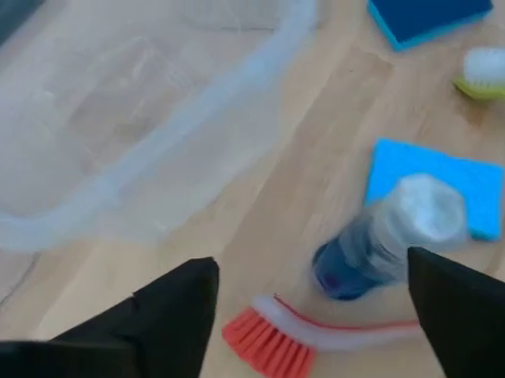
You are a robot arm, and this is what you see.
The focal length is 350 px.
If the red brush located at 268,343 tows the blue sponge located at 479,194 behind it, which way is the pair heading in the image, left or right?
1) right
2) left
2
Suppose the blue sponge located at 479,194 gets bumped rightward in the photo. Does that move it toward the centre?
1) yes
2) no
2
